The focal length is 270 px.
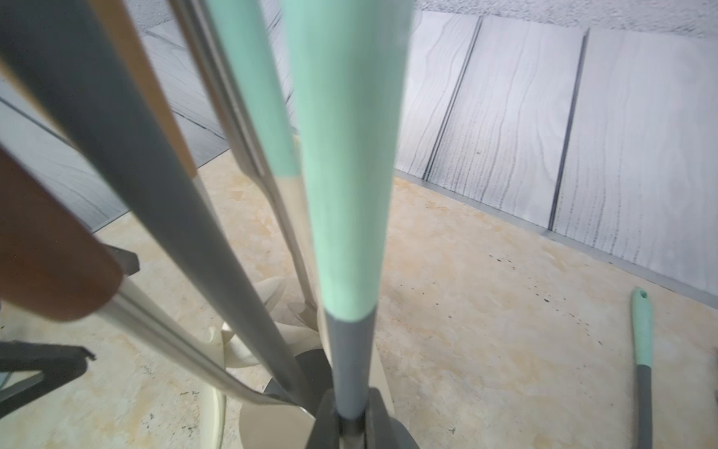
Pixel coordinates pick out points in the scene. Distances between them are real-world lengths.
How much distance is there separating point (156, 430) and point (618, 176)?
636 millimetres

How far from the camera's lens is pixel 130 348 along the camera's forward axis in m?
0.36

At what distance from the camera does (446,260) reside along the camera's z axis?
1.374ft

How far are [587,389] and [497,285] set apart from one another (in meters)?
0.14

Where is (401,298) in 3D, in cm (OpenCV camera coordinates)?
(6.0, 9.9, 38.3)

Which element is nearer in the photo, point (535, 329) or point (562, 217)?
point (535, 329)

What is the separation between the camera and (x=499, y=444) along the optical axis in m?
0.27

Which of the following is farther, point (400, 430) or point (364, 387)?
point (400, 430)

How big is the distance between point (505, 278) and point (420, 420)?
0.22 m

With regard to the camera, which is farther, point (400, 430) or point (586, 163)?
point (586, 163)

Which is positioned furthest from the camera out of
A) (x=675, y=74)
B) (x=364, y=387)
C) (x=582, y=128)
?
(x=582, y=128)

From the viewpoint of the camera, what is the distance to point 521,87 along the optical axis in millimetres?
390

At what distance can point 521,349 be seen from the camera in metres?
0.33

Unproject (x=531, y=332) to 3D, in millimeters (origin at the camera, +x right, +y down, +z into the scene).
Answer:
(217, 127, 342)

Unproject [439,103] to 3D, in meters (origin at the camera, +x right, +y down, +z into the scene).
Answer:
(0.134, -0.186, 0.467)

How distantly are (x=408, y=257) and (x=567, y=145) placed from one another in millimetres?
259

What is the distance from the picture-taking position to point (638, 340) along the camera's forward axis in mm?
324

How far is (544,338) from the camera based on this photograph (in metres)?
0.34

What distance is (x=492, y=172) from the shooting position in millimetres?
463

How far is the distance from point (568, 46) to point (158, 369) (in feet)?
2.08

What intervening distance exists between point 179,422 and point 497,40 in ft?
1.98

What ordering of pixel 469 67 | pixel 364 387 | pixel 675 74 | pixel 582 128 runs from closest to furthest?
pixel 364 387
pixel 675 74
pixel 582 128
pixel 469 67

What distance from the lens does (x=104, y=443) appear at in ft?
0.96
